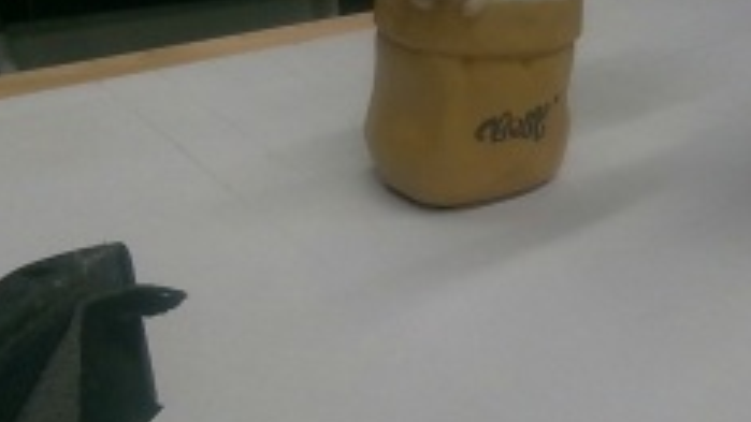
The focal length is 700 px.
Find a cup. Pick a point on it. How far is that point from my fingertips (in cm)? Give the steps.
Where the fingertips would meet: pixel (492, 282), depth ≈ 10.8 cm
Cup: pixel (468, 114), depth ≈ 35.4 cm
Forward = object depth - fingertip depth = 35.4 - 10.8 = 24.6 cm
Right of the fingertips ≈ -0.1 cm
Down from the fingertips ≈ -9.6 cm
Distance = √(forward² + right² + down²) = √(24.6² + (-0.1)² + (-9.6)²) = 26.4 cm
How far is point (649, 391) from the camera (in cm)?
26.4
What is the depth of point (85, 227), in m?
0.330
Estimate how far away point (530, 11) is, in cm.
33.9
